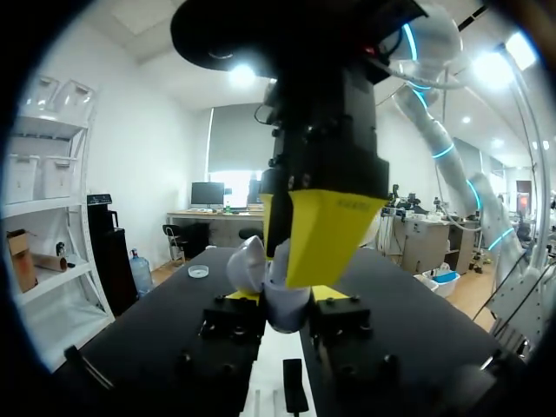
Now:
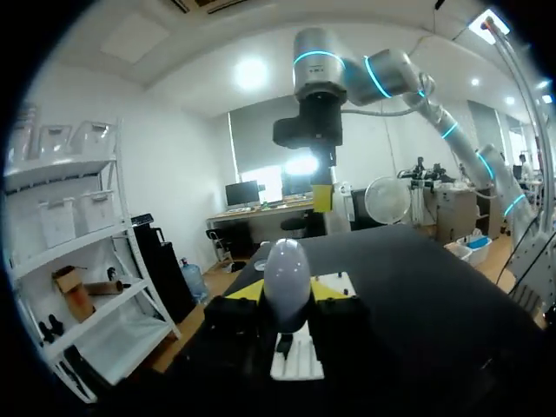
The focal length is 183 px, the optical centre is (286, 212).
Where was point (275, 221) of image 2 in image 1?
[235, 228]
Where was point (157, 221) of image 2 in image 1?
[114, 205]
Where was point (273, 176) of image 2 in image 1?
[241, 182]
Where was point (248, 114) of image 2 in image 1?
[231, 113]
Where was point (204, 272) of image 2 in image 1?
[155, 268]
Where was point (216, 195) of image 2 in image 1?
[181, 191]
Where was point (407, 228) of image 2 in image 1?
[376, 254]
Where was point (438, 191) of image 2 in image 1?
[409, 221]
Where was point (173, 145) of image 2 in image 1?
[149, 129]
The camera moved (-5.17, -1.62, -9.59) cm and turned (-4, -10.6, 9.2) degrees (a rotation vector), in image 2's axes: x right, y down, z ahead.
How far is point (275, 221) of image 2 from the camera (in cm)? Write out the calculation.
Same point in image 1: (235, 228)
Lens distortion: small
Corrected for the turn = (235, 228) rotated by (4, 10.6, -9.2) degrees = (272, 220)
Parallax in x = 272 - 275 = -3 px, too small to triangulate
Depth by eye ≈ 284.5 cm
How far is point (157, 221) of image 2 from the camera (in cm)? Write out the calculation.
Same point in image 1: (114, 205)
Lens distortion: too large to triangulate
Depth by eye ≈ 167.0 cm
